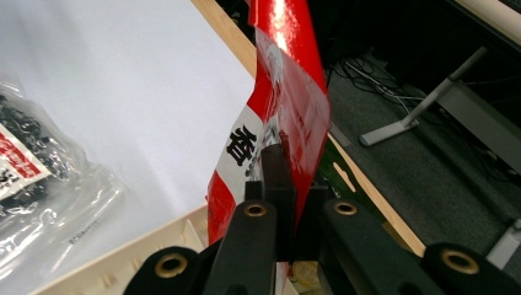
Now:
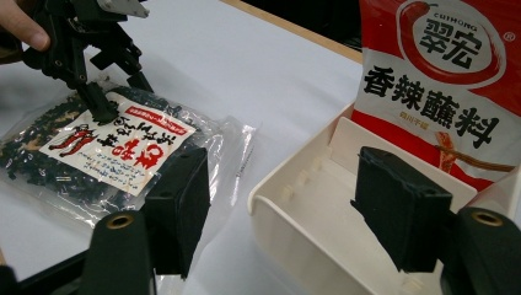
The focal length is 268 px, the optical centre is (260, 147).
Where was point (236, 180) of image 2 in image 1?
[68, 246]
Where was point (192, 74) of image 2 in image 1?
[102, 90]
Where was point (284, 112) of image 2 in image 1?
[173, 168]
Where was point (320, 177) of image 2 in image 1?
hidden
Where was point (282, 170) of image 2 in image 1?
[84, 271]
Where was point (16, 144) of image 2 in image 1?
out of view
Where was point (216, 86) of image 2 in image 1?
[119, 114]
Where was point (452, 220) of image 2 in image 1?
on the gripper
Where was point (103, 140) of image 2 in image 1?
out of view
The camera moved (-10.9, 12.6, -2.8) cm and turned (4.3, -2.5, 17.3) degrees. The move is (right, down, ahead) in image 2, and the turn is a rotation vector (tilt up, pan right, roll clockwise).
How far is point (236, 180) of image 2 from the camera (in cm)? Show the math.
Match in image 1: (68, 246)
Lens distortion: small
Corrected for the turn = (68, 246) rotated by (-4.3, 2.5, -17.3) degrees = (119, 318)
Disparity in y = 318 - 180 = 138 px
Pixels from centre = 318 - 147 = 171 px
Depth = (focal length * move down - pixels from centre * move ahead) / disparity = (268 * 12.6 - 171 * (-2.8)) / 138 = (3376.8 - (-478.8)) / 138 = 3855.6 / 138 = 27.9 cm
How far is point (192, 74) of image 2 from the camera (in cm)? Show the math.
Match in image 1: (102, 90)
Lens distortion: small
Corrected for the turn = (102, 90) rotated by (-4.3, 2.5, -17.3) degrees = (112, 158)
Disparity in y = 158 - 74 = 84 px
Pixels from centre = 158 - 147 = 11 px
Depth = (focal length * move down - pixels from centre * move ahead) / disparity = (268 * 12.6 - 11 * (-2.8)) / 84 = (3376.8 - (-30.8)) / 84 = 3407.6 / 84 = 40.6 cm
